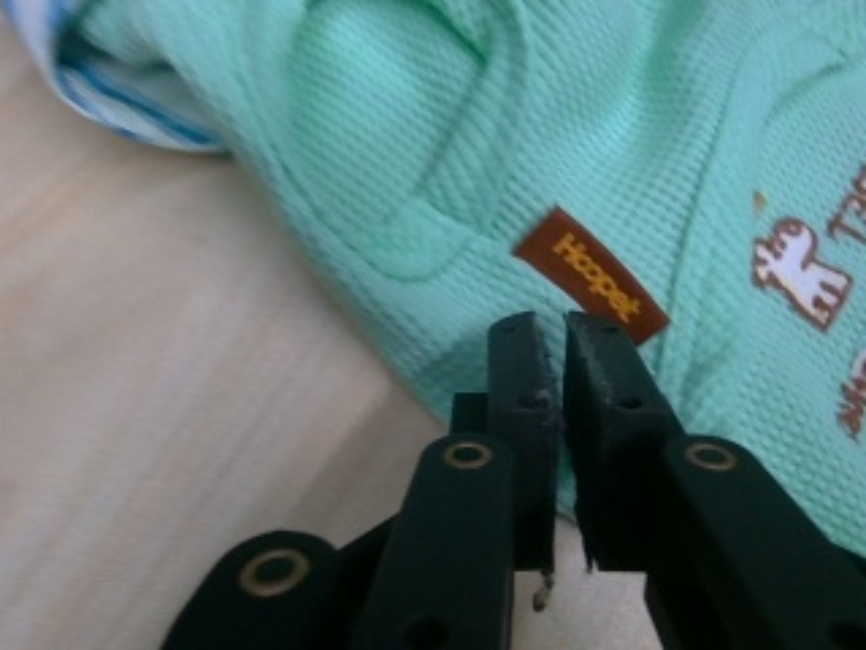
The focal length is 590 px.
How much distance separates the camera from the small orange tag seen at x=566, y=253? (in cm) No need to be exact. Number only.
10
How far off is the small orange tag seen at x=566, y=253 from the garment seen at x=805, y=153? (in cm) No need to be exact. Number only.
7
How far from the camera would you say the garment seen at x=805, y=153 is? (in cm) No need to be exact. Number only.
13
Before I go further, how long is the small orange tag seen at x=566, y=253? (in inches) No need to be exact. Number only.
1
